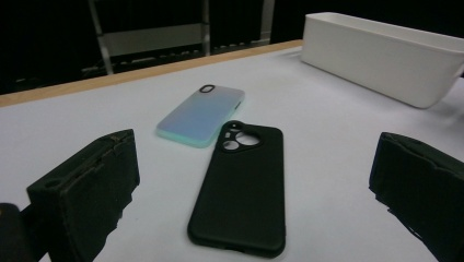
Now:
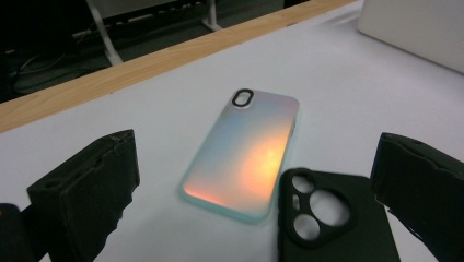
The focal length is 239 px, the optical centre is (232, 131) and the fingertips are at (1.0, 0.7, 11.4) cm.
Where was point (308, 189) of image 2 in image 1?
[236, 130]
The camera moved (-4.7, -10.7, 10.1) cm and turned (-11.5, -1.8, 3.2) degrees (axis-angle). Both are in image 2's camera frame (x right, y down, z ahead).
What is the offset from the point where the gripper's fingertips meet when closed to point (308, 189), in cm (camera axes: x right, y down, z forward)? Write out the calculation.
In image 1: (236, 130)
Lens distortion: small
With the camera's turn undone = (236, 130) rotated by (11.5, 1.8, -3.2) degrees = (242, 81)
Shift in y = 81 − 189 = -108 px
Pixels from centre = 81 − 131 = -50 px
Depth = (focal length × move down − pixels from centre × move ahead) ÷ shift = (239 × (-10.7) − (-50) × 10.1) ÷ (-108) = (-2557.3 − (-505)) ÷ (-108) = -2052.3 ÷ (-108) = 19.0 cm
Right of the camera = (x − centre x) × depth ÷ focal length = (308 − 232) × 19.0 ÷ 239 = 6.0 cm
Down from the camera = (y − centre y) × depth ÷ focal length = (189 − 131) × 19.0 ÷ 239 = 4.6 cm
Offset = (right, down, depth) − fingertips = (6.0, 4.6, 19.0) − (1.0, 0.7, 11.4) = (5.0, 3.9, 7.6) cm
Would the fingertips close on that exact spot? no
